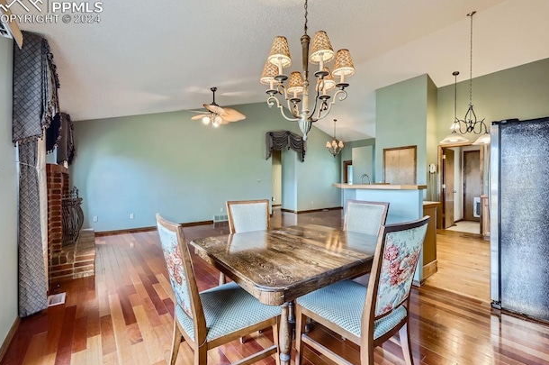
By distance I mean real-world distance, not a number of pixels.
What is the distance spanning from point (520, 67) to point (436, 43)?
80.7 inches

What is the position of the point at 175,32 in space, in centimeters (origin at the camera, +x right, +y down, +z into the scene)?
(-96, -144, 247)

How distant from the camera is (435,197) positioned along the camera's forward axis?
546 cm

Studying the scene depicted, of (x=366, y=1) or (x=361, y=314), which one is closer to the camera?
(x=361, y=314)

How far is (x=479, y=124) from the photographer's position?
5.17m

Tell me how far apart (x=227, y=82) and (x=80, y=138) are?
3.20 meters

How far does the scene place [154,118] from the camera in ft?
19.0

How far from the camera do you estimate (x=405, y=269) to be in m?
1.28

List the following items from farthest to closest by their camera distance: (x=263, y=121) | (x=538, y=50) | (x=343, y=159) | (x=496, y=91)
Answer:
(x=343, y=159) > (x=263, y=121) > (x=496, y=91) > (x=538, y=50)

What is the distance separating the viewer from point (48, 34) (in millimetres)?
2074

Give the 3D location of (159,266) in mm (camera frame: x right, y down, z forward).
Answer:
(-1553, 1137, 3457)

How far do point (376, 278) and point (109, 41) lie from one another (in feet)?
9.49

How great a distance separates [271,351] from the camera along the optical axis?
1.45 m

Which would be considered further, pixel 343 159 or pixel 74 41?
pixel 343 159

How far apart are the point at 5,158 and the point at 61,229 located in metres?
1.84

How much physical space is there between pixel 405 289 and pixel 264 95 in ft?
17.7

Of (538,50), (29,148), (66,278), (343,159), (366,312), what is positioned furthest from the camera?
(343,159)

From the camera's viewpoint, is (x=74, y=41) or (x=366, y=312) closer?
(x=366, y=312)

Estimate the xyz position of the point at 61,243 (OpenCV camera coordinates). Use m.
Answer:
(-2.77, 0.80, 3.34)

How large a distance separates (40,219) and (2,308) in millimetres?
896

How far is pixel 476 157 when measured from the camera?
685cm

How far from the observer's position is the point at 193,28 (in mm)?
2466

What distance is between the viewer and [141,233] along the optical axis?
5410mm
